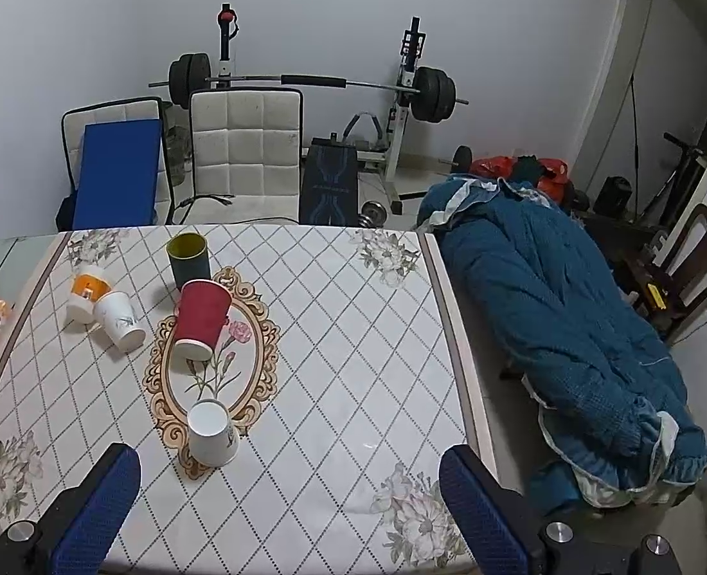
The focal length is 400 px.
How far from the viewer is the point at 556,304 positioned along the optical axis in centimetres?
139.9

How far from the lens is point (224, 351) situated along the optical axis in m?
0.63

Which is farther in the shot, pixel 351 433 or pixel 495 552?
pixel 351 433

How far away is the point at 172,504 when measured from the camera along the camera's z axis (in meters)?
0.44

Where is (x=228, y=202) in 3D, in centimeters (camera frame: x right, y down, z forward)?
(-47.0, -33.5, 145.4)

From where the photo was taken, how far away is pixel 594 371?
44.07 inches

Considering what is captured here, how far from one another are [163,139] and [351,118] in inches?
57.50

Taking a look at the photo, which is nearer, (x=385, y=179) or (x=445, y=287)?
(x=445, y=287)

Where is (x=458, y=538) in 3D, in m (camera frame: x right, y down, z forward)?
(0.167, 0.348, 0.474)

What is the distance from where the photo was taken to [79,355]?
1.866 ft

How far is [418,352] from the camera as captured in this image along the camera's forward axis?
2.292 ft

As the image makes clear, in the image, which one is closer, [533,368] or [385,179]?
[533,368]

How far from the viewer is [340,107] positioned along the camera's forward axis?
237.3 cm

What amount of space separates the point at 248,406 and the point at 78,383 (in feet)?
0.99

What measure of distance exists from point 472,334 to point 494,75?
178.7 cm

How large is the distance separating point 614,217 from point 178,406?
355.2cm

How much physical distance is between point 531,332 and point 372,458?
38.55 inches

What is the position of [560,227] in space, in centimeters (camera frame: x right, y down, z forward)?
(102.9, -31.9, 175.7)

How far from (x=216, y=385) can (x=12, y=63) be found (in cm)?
119.3

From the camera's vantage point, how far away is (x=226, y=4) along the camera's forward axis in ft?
5.41

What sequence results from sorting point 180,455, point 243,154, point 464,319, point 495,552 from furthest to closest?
point 464,319 > point 243,154 > point 180,455 > point 495,552

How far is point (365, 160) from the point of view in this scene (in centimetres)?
257.3

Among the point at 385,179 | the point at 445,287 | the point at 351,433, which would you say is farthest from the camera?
the point at 385,179
